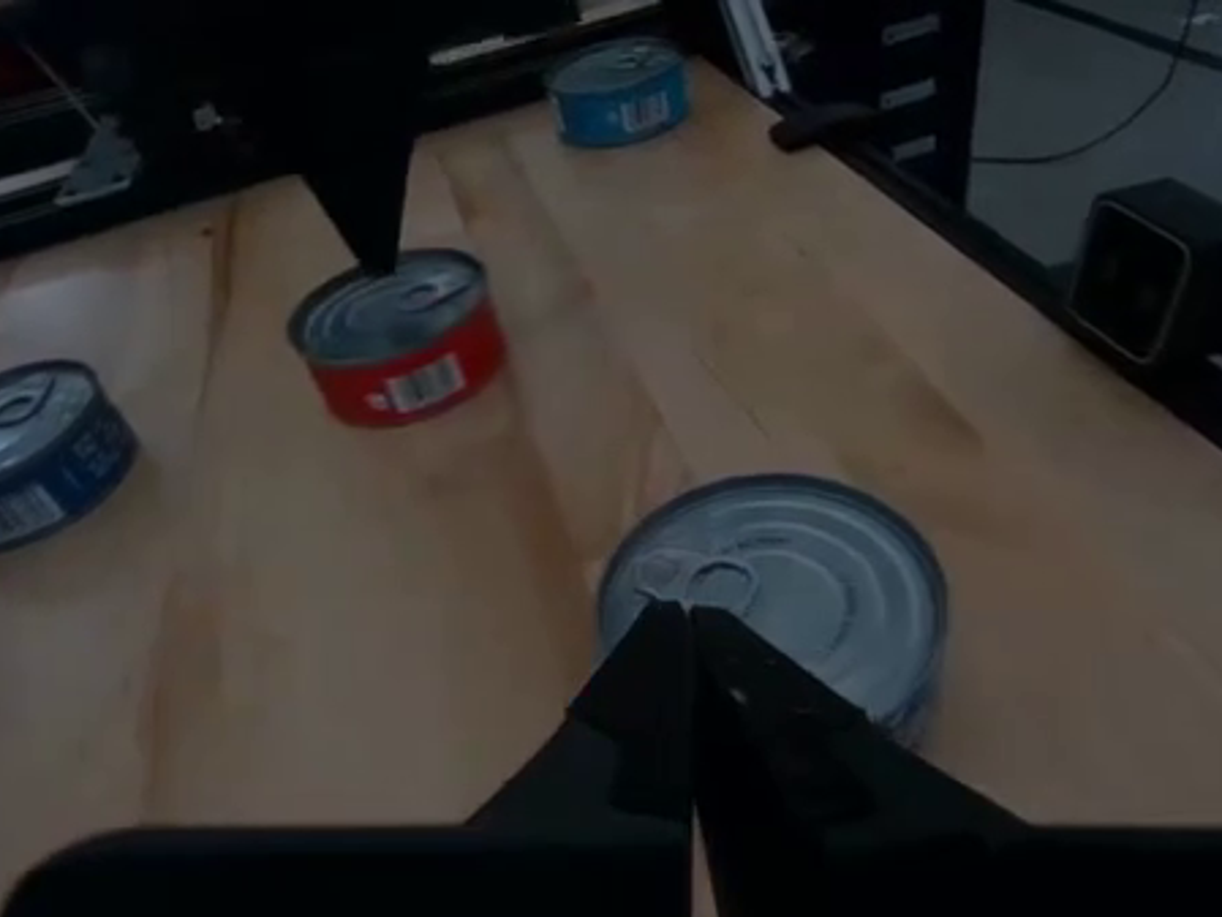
Prompt: Width of the red can please.
A) 26 centimetres B) 7 centimetres C) 14 centimetres D) 4 centimetres
Response: B

